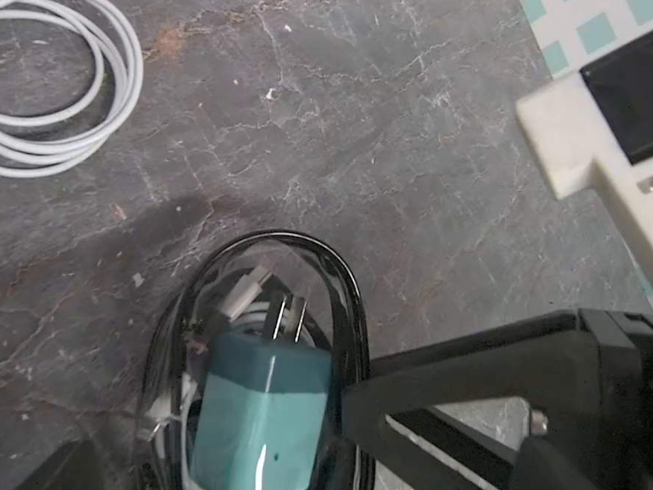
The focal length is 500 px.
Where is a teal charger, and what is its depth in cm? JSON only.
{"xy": [266, 380], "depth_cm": 14.6}
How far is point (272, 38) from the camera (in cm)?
27.1
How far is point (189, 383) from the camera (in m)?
0.15
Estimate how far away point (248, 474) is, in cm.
14.2
